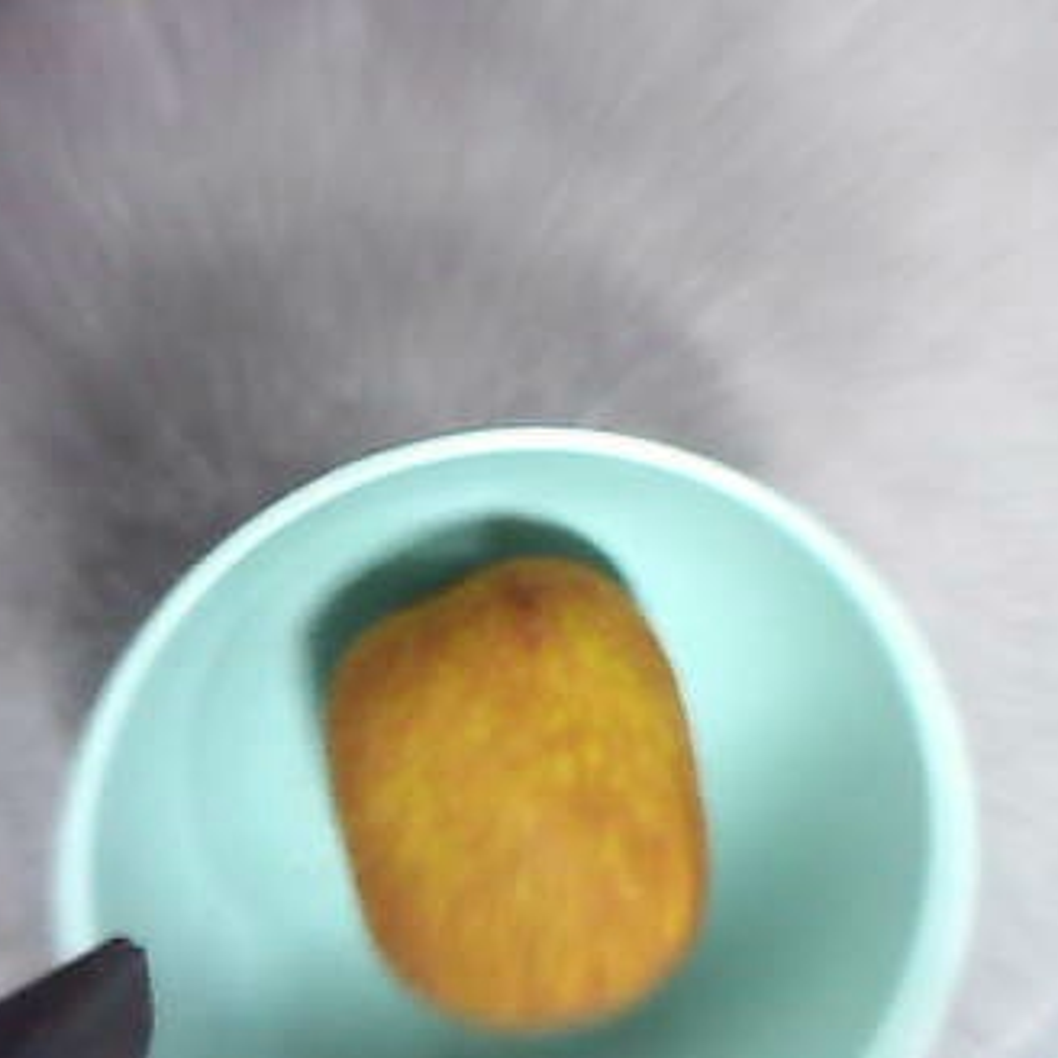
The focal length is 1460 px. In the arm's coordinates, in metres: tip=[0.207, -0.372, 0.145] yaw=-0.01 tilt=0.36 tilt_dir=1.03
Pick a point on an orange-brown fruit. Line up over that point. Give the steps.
Orange-brown fruit: at (517, 795)
Where the gripper would land: (590, 800)
Gap right in the picture ~ -0.010 m
Gap up in the picture ~ 0.001 m
Picture right, in the arm's axes = (cos(yaw), sin(yaw)) = (cos(-0.01), sin(-0.01)) = (1.000, -0.010)
Picture up, in the arm's axes = (-sin(yaw), cos(yaw)) = (0.010, 1.000)
Move = gap right * picture right + gap up * picture up = -0.010 * (1.000, -0.010) + 0.001 * (0.010, 1.000) = (-0.010, 0.001) m
Goal = tip + move = (0.207, -0.372) + (-0.010, 0.001) = (0.197, -0.371) m
Distance to move = sqrt((-0.010)**2 + 0.001**2) = 0.010 m
Already lined up (within 0.02 m)? 0.010 < 0.02, so yes
